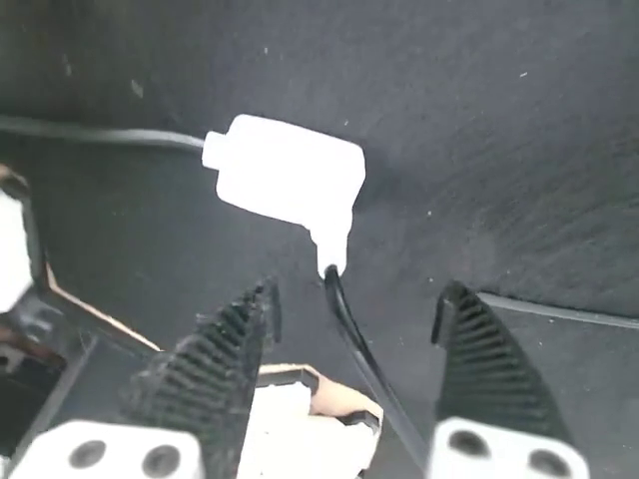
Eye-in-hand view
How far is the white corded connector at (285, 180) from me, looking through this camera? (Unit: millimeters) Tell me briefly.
156 mm from the camera.
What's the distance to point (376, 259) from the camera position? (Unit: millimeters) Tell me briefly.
The camera is 199 mm from point (376, 259).
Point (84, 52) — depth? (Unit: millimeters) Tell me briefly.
154 mm from the camera.
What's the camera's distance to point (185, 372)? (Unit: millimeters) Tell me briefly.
About 92 mm from the camera.
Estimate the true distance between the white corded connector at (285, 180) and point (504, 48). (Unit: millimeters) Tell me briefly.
I get 82 mm.
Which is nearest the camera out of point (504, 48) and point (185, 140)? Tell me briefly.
Point (504, 48) is closest.
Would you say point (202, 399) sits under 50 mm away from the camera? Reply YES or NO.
NO
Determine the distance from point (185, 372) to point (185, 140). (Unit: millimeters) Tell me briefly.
They're about 102 mm apart.
